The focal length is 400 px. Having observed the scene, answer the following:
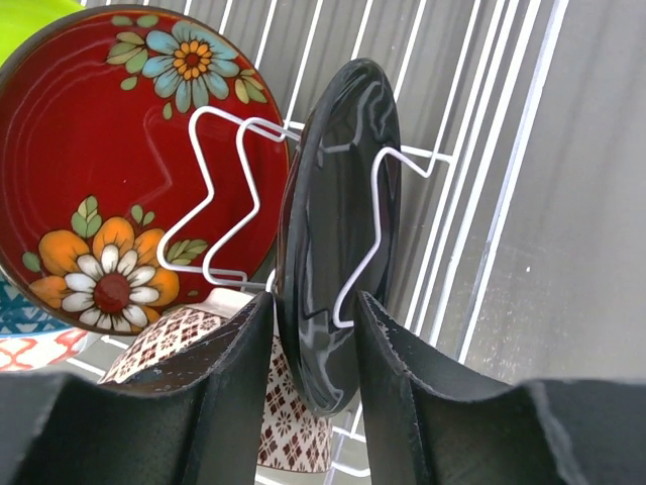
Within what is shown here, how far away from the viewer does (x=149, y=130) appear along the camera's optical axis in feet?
0.614

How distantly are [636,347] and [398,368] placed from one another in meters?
0.220

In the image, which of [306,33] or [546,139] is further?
[306,33]

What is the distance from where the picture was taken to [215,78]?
0.199 m

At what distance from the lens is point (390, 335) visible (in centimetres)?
9.8

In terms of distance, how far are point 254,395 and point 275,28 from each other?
241 millimetres

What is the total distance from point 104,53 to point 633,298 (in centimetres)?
29.5

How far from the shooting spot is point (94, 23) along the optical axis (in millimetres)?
153

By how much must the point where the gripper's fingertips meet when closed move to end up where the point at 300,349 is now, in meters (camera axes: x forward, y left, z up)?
(-0.014, 0.004, -0.015)

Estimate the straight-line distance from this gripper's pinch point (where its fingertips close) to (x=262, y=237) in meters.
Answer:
0.104

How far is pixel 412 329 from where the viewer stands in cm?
24.7

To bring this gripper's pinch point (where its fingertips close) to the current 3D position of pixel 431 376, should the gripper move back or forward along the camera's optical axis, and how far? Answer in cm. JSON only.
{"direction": "back", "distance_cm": 7.6}

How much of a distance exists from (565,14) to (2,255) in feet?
1.004

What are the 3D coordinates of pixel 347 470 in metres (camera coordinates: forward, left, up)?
(0.257, -0.016, -0.147)

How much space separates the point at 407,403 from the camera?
6.1 centimetres

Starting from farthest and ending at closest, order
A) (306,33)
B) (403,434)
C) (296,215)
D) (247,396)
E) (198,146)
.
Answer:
(306,33) > (198,146) > (296,215) > (247,396) > (403,434)

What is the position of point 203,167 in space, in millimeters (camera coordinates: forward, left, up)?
(193, 59, 39)

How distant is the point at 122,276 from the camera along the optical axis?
0.195 meters

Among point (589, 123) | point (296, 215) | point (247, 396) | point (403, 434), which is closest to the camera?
point (403, 434)

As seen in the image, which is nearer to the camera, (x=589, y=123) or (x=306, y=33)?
(x=589, y=123)

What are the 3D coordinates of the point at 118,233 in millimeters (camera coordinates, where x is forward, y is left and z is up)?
(189, 98, 6)

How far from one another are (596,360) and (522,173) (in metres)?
0.117

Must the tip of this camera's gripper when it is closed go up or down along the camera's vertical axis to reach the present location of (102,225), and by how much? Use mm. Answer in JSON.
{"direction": "up", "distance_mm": 30}

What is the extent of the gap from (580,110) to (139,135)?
0.788 feet

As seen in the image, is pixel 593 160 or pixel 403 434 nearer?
pixel 403 434

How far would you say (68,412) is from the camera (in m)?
0.032

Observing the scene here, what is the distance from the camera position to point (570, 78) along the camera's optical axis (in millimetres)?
226
